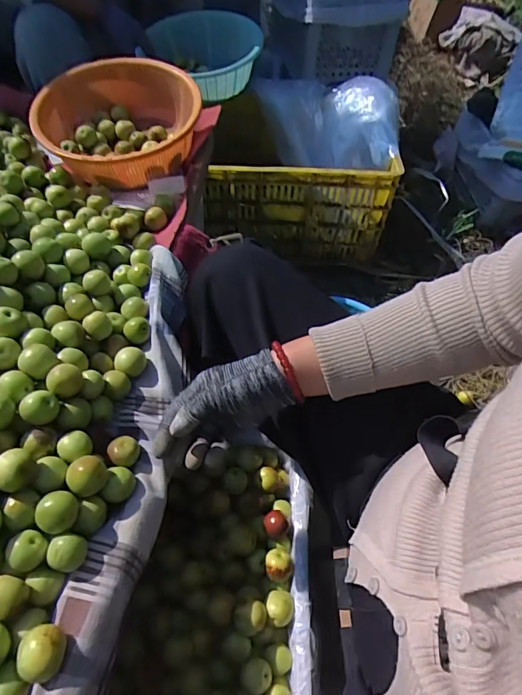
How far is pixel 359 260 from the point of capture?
1210 millimetres

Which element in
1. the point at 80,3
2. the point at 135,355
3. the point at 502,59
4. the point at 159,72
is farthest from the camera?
the point at 502,59

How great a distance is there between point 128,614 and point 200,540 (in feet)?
0.37

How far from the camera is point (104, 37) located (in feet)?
3.38

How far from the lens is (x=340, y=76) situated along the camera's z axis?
1462 millimetres

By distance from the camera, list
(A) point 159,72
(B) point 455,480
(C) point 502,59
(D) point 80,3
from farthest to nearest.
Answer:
(C) point 502,59 → (D) point 80,3 → (A) point 159,72 → (B) point 455,480

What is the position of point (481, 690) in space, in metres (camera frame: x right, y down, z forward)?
(0.105, 0.164, 0.207)

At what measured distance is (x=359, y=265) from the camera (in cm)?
120.5

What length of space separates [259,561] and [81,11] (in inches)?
47.97

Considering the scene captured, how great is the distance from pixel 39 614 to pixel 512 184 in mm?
1565

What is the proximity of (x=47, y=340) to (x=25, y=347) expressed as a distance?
2.3cm

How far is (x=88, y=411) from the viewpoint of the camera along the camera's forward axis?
17.84 inches

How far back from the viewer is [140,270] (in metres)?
0.58

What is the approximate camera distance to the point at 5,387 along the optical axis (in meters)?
0.42

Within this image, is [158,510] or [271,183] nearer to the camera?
[158,510]

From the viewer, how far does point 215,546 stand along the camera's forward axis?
0.57 metres

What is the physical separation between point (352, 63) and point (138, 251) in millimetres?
1229

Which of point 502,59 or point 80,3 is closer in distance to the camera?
point 80,3

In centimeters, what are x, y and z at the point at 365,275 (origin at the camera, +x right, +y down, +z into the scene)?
(28.5, -19.7, 118.9)

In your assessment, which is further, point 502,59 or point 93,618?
point 502,59

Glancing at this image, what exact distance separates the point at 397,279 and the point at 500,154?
549mm

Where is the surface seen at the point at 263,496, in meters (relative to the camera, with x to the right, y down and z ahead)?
(0.003, 0.206, 0.601)

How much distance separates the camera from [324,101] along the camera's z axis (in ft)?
4.16
